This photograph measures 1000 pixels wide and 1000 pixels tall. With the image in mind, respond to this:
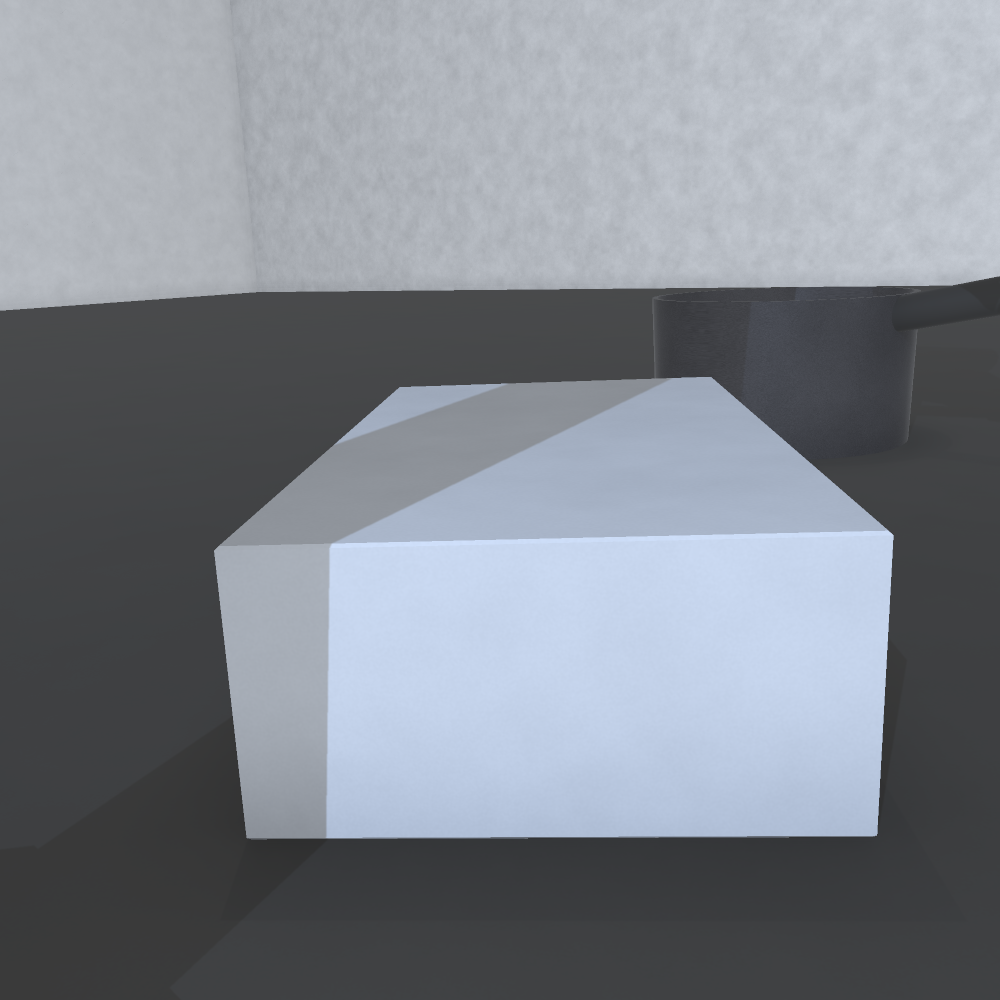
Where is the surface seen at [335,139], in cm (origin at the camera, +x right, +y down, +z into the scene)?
(-59.7, -130.9, 368.5)

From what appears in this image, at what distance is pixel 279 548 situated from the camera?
0.22 meters

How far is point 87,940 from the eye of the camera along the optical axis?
0.669ft

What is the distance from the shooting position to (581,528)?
222 millimetres

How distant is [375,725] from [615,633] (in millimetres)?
58

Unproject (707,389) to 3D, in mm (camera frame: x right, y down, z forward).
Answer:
(86, -46, 420)

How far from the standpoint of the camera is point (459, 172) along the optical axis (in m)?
3.36

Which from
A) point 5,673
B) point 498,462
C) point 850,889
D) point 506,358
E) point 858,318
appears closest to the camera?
point 850,889

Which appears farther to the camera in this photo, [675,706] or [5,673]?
[5,673]

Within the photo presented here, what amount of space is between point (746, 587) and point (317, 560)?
9.2 cm

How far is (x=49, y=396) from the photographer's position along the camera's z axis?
1068 mm

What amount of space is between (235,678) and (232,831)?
0.136 ft

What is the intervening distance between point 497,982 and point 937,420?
637 millimetres

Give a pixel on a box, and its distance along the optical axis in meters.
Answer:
[558,625], 0.219 meters

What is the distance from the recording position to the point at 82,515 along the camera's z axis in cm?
55.2

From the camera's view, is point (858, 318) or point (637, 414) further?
point (858, 318)

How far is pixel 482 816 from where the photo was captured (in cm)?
23.1

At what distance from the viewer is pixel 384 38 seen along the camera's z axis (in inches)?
135.36
